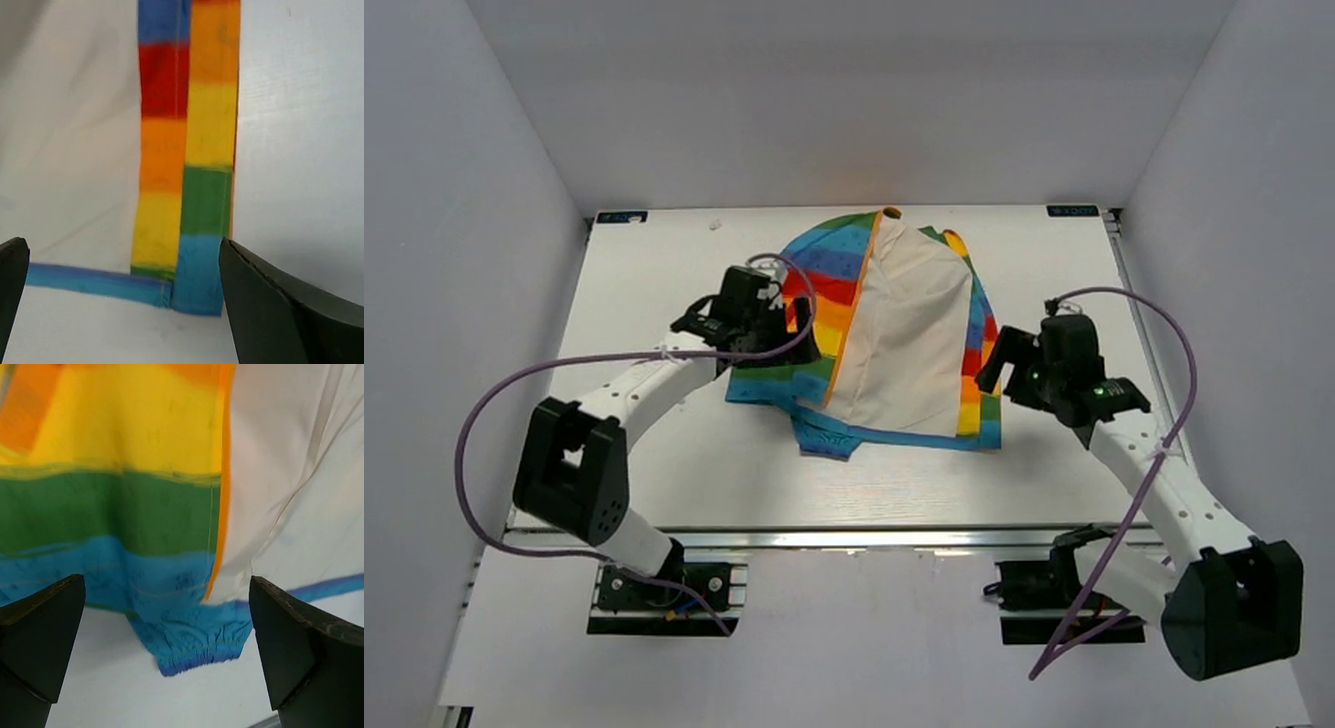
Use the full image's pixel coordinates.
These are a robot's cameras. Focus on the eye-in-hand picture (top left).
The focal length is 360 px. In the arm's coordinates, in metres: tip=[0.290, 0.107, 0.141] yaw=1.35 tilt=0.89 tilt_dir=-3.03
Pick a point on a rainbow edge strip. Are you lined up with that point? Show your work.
Rainbow edge strip: pixel (188, 138)
Going straight down, the gripper lands at: (193, 220)
Offset right in the picture ≈ -0.004 m
Offset up in the picture ≈ 0.061 m
Picture right, in the arm's axes = (cos(yaw), sin(yaw)) = (cos(1.35), sin(1.35)) = (0.219, 0.976)
Picture up, in the arm's axes = (-sin(yaw), cos(yaw)) = (-0.976, 0.219)
Move = offset right × picture right + offset up × picture up = -0.004 × (0.219, 0.976) + 0.061 × (-0.976, 0.219) = (-0.060, 0.009) m
Goal = tip + move = (0.290, 0.107) + (-0.060, 0.009) = (0.230, 0.116) m
Length of the move = √((-0.060)² + 0.009²) = 0.061 m
Lined up (within 0.02 m)? 0.061 ≥ 0.02, so no
